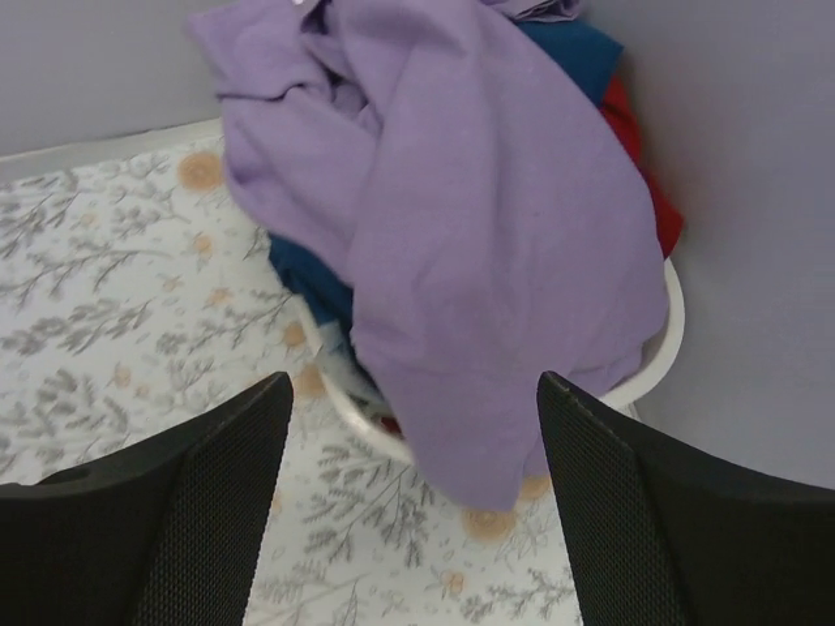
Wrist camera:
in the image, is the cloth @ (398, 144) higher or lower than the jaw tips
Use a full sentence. In the image, the cloth @ (398, 144) appears higher than the jaw tips.
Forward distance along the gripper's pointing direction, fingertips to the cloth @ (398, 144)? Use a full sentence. The along-axis distance from the fingertips to the cloth @ (398, 144) works out to 0.134 m.
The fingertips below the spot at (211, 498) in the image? No.
